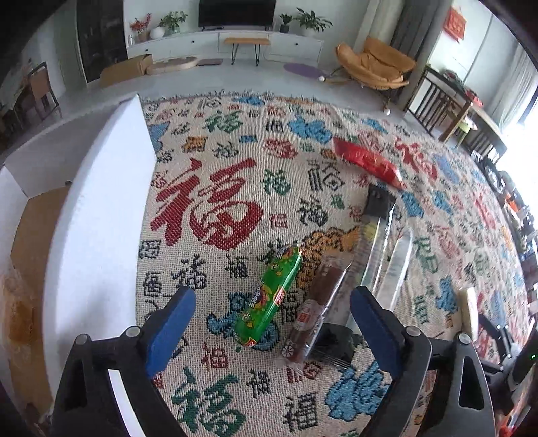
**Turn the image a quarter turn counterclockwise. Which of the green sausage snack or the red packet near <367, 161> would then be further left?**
The red packet.

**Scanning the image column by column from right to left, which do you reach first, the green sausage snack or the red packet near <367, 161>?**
The red packet.

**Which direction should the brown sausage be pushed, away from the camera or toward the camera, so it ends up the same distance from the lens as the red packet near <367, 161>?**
Away from the camera.

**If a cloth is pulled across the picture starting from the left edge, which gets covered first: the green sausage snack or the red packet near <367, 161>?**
The green sausage snack.

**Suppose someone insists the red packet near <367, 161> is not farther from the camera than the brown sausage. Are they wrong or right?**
Wrong.

